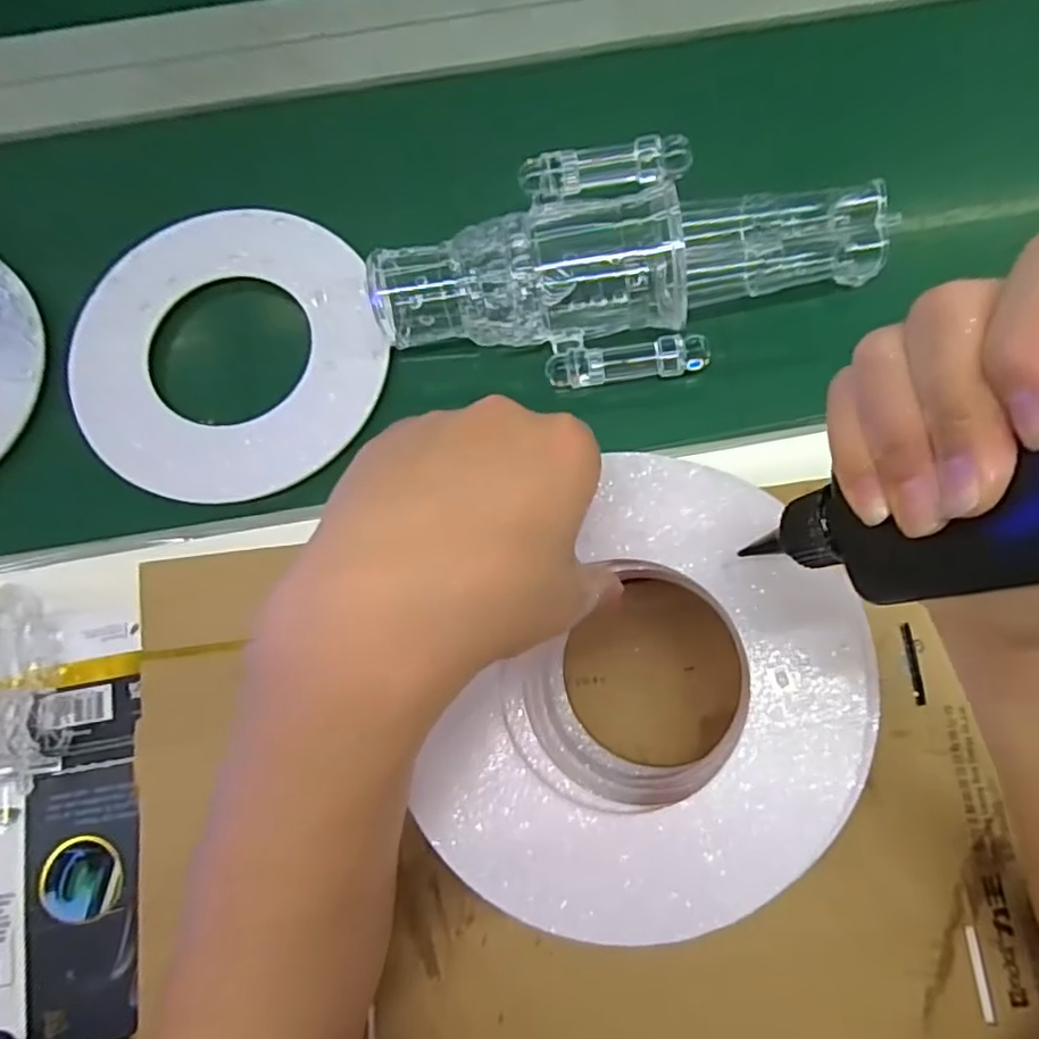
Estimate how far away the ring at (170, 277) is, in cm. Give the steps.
Edge pixels: (68, 355), (389, 355)
Actual size: about 19.9 cm
Size in pixels = 389 - 68 = 321 px
Focal length: about 690 px
Distance = focal length * actual size / size in pixels = 690 * 19.9 / 321 = 42.8 cm
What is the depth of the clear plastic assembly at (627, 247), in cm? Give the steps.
Edge pixels: (370, 301), (892, 213)
Actual size: about 30.9 cm
Size in pixels = sqrt((892 - 370)^2 + (301 - 213)^2) = 529 px
Distance = focal length * actual size / size in pixels = 690 * 30.9 / 529 = 40.3 cm
